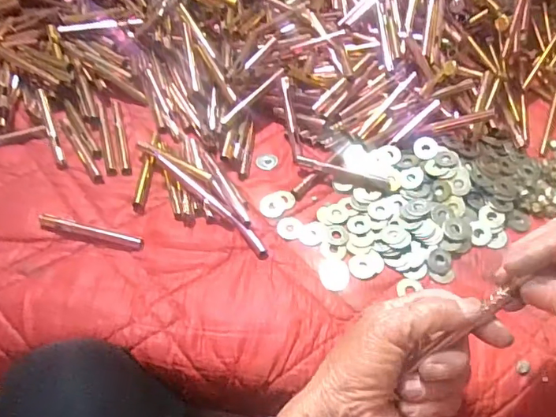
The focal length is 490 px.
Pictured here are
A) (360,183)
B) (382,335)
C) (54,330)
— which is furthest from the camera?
(360,183)

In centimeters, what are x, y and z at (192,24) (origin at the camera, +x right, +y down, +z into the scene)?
(-9.3, -20.0, 53.6)

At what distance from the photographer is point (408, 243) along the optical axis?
1.366 ft

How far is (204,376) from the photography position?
371 millimetres

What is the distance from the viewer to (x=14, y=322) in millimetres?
380

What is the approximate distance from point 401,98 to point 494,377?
277 mm

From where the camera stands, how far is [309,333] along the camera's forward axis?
1.233ft

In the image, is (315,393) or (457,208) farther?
(457,208)

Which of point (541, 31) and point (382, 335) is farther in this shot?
point (541, 31)

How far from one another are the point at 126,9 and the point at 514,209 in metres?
0.468

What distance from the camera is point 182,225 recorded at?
0.435 m

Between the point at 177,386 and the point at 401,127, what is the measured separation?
0.315 meters

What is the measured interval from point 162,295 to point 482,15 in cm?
43.2

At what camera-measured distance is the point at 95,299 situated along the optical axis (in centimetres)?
38.9

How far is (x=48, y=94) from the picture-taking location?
50.0cm

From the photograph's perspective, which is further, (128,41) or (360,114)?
(128,41)

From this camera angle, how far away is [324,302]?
392 mm

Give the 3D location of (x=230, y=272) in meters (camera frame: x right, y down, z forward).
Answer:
(-0.039, 0.053, 0.409)

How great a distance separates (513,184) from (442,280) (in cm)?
12.3

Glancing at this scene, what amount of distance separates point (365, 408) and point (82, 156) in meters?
0.346

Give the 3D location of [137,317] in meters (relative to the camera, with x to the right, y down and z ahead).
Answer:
(-0.108, 0.084, 0.382)

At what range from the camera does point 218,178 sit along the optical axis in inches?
17.69

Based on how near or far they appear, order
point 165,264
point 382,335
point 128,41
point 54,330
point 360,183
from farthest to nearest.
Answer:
point 128,41 > point 360,183 > point 165,264 > point 54,330 > point 382,335
